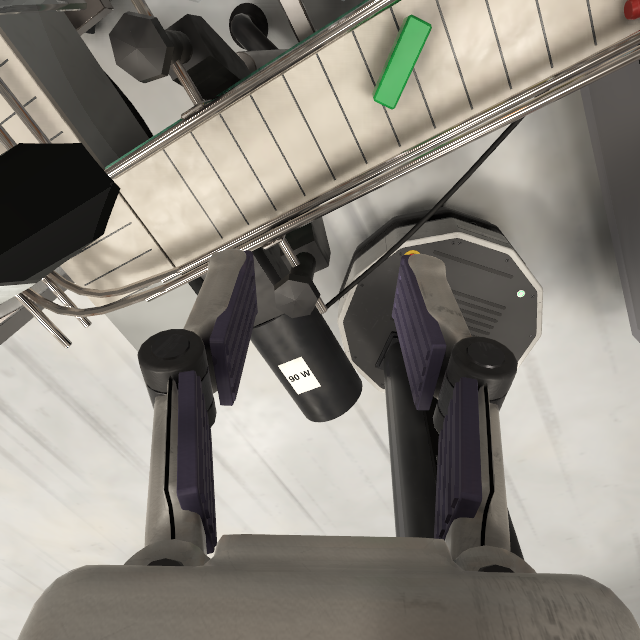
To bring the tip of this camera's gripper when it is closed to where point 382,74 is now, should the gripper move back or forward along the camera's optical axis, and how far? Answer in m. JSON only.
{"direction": "forward", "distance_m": 0.260}

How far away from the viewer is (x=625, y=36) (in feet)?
1.30

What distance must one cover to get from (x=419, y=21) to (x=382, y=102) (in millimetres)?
66

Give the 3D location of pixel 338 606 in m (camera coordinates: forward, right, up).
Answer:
(0.049, 0.002, -0.032)

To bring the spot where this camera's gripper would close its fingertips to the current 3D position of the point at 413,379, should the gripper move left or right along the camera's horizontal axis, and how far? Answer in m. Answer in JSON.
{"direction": "right", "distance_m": 0.024}

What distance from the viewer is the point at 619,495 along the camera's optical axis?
1.90 meters

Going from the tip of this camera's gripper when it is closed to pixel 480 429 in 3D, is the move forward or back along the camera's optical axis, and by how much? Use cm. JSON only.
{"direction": "back", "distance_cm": 5.0}

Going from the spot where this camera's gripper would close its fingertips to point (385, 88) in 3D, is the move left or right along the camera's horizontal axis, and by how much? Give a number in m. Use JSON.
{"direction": "right", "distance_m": 0.056}

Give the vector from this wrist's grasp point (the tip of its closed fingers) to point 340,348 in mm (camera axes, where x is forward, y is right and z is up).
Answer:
(554, 30, -48)

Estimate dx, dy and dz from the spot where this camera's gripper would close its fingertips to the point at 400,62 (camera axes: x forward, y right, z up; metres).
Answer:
(0.244, 0.068, 0.219)

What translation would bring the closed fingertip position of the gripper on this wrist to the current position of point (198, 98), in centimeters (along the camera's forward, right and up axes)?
(25.2, -10.9, 19.2)

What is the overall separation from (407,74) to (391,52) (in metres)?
0.03

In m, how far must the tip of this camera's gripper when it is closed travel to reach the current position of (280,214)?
0.35

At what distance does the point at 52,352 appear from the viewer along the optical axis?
1.72 metres

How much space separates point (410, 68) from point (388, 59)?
0.087ft

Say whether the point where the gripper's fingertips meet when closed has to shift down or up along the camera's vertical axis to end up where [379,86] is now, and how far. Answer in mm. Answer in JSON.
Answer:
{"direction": "up", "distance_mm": 204}

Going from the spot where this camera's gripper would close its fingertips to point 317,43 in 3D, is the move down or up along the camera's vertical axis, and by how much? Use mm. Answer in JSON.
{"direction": "up", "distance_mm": 209}

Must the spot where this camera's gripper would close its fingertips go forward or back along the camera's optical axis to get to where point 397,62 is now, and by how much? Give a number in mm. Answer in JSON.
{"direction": "forward", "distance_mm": 244}

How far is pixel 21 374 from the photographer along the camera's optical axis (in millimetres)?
1799

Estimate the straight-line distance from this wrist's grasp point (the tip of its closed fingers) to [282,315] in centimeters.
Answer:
47.1
